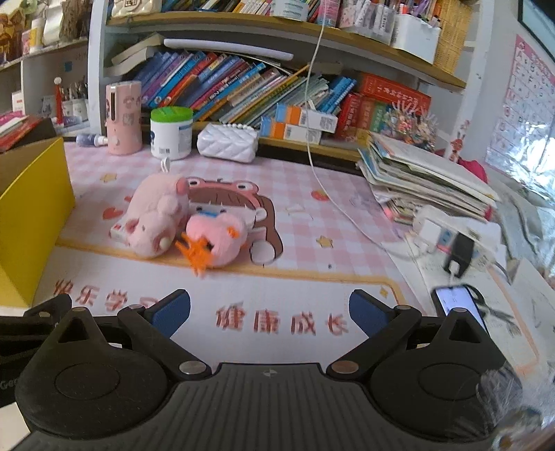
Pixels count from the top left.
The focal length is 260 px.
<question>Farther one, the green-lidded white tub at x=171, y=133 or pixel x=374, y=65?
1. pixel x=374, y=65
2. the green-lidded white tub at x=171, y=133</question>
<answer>1</answer>
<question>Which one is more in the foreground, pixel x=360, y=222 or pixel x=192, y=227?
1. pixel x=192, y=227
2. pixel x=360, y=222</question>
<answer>1</answer>
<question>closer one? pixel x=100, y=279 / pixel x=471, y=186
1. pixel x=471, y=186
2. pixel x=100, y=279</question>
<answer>2</answer>
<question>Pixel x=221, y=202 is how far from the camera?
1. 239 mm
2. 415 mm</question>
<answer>2</answer>
